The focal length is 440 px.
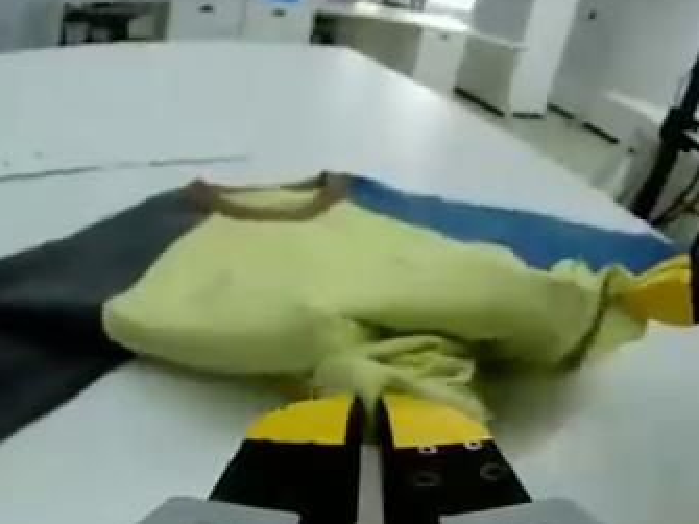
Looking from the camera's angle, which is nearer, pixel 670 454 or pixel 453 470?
pixel 453 470

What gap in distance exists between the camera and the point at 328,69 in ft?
2.65

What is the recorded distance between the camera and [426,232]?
37.2 centimetres

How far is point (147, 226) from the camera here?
0.30m

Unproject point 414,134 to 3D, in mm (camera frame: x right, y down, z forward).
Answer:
(89, -173, 586)

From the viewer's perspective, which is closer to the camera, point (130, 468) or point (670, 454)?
point (130, 468)

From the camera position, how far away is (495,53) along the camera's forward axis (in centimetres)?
366.7

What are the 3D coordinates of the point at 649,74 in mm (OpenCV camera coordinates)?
(3051, -1806, 3428)

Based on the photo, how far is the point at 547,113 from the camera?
14.441 ft

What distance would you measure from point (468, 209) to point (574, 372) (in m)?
0.21

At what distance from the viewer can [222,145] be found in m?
0.44

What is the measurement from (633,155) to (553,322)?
2.20 metres

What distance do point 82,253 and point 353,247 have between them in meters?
0.20

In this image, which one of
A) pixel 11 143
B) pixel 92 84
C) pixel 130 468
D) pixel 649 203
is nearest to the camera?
pixel 130 468

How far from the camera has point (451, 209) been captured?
41.9cm

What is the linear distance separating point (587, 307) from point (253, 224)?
0.783 ft

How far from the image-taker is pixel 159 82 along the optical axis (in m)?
0.59

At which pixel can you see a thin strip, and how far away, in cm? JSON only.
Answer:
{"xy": [107, 163], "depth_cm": 37.0}

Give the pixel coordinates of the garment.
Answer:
(347, 305)
